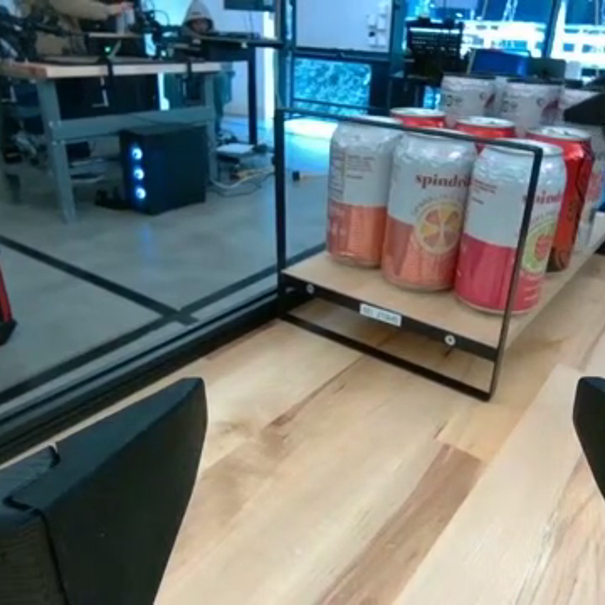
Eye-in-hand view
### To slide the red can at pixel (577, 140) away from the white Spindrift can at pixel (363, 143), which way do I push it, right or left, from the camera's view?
right

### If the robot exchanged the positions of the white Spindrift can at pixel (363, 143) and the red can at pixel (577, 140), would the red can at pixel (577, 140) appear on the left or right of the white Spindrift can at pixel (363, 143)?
left

